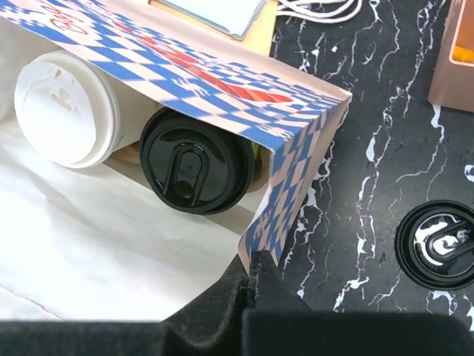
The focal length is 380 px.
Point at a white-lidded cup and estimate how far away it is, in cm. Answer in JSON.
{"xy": [82, 112], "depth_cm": 27.9}
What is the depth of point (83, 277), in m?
0.285
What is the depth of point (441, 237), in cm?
36.2
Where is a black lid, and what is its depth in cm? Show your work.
Position in the image: (443, 237)
Edge pixels: (443, 201), (443, 289)
Apparent span = 289 - 201 = 88 px
Physical span ≈ 8.6 cm
Distance = focal length * physical span / apparent span = 380 * 8.6 / 88 = 37.1 cm
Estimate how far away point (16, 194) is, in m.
0.305
